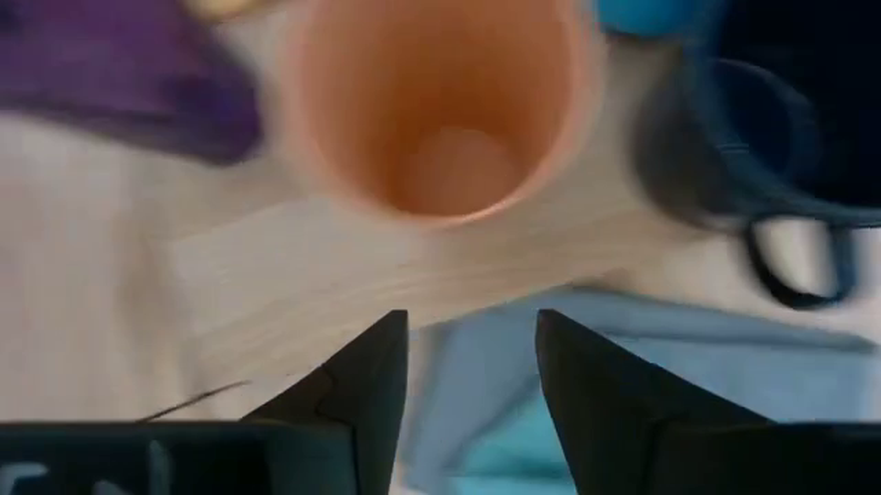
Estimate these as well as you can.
**gripper right or left of the orange cup near (415, 158)? Return JSON.**
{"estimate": "right"}

**So if the handle near (800, 300) were to go to where the orange cup near (415, 158) is, what's that move in the camera's left/right, up/down and forward/back? (Unit: inches) Use signs: + is left and down and forward. Return JSON.**
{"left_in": 5.9, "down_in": -2.7, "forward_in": 2.7}

